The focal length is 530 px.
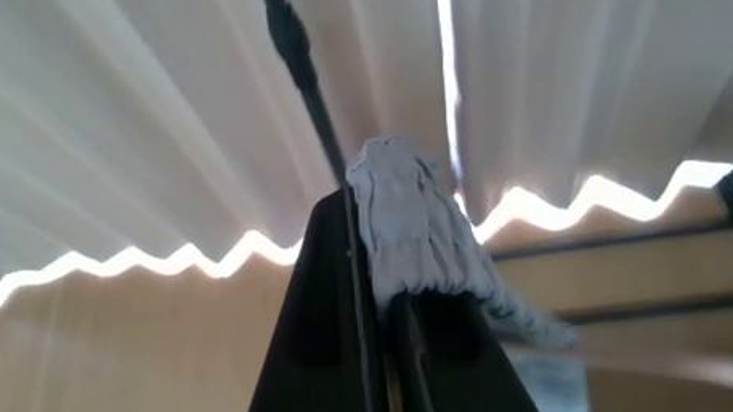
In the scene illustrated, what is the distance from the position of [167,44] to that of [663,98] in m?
0.80

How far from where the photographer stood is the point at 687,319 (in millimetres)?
1087

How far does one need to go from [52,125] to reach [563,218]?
1.06 m

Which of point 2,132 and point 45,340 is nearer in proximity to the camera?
point 2,132

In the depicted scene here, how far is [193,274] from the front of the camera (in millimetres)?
1390

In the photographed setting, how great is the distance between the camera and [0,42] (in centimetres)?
70.4

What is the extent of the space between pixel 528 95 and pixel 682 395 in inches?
25.64

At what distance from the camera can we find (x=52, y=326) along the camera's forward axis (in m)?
1.41

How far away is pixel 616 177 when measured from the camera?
1.13m

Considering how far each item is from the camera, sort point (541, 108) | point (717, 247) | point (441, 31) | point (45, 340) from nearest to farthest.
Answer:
point (441, 31) < point (541, 108) < point (717, 247) < point (45, 340)

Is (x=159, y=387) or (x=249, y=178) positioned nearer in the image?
(x=249, y=178)

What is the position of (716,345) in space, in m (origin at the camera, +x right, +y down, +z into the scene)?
(0.677, 0.272, 1.057)

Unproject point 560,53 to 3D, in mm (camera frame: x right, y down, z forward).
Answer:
(288, -228, 819)

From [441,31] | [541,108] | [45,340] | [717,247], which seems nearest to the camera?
[441,31]

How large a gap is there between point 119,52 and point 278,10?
0.40m

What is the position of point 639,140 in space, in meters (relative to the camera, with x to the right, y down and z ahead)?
(0.503, -0.121, 1.019)

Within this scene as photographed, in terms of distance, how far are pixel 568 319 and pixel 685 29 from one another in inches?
23.60

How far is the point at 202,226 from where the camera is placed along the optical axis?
1.25 m

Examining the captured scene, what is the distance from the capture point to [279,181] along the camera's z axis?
1108mm

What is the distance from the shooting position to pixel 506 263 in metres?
1.21

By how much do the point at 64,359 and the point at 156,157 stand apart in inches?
29.35

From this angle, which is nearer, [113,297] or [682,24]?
[682,24]

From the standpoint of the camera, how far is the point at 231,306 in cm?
132.9
